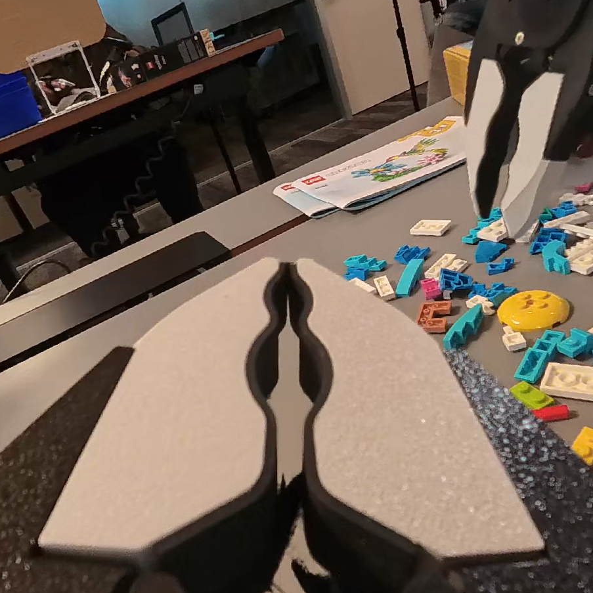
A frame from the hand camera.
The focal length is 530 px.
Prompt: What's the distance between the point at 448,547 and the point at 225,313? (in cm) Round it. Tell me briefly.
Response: Roughly 6 cm.

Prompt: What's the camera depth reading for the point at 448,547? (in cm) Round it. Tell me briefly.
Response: The camera is 6 cm from the point at 448,547.

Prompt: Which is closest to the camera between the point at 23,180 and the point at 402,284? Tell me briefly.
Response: Should be the point at 402,284.

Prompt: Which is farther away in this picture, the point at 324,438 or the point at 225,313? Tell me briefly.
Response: The point at 225,313 lies farther out.

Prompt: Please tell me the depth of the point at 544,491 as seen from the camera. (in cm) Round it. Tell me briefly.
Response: The point at 544,491 sits about 7 cm away.

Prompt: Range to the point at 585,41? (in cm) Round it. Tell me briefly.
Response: 24 cm or so.

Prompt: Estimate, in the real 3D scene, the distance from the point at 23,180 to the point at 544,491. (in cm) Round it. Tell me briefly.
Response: I get 169 cm.

